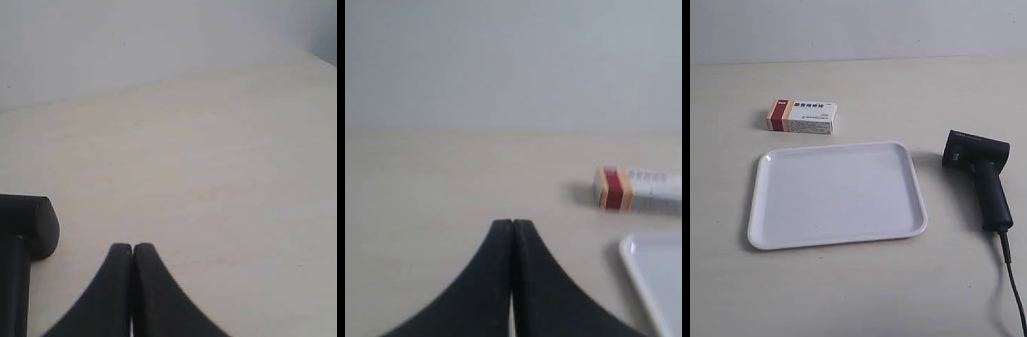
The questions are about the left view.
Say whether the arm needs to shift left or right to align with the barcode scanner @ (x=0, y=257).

left

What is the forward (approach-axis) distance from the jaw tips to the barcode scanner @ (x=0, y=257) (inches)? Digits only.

7.0

